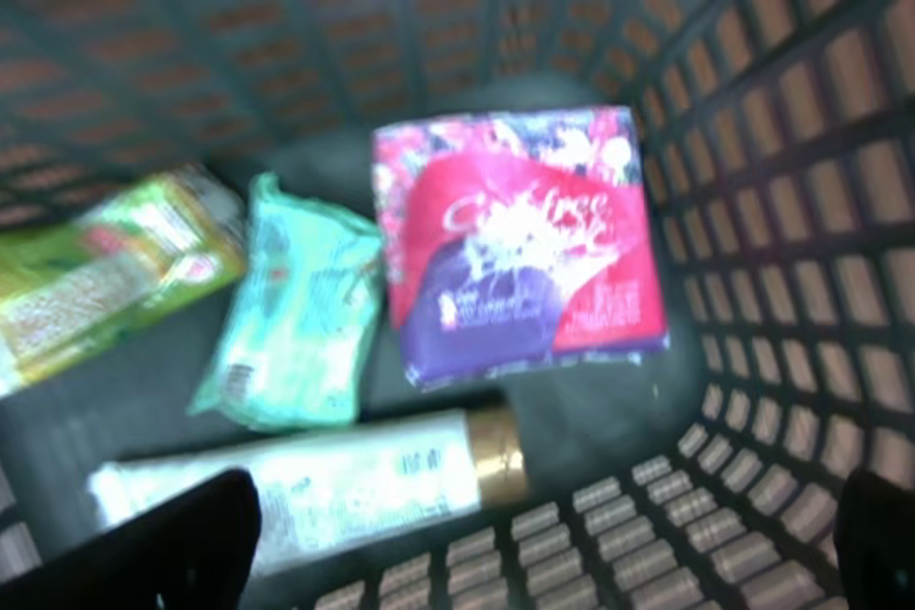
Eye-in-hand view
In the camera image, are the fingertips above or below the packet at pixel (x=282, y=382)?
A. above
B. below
B.
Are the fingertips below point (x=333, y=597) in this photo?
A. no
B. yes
A.
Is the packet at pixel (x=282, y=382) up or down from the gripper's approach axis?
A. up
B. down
B.
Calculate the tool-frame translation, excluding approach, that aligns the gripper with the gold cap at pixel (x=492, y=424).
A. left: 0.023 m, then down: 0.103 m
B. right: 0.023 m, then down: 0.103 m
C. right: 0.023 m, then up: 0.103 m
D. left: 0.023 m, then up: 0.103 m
A.
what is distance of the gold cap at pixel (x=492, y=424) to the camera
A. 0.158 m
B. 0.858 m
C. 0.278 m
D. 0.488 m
C.
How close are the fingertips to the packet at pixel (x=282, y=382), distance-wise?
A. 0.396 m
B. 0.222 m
B.
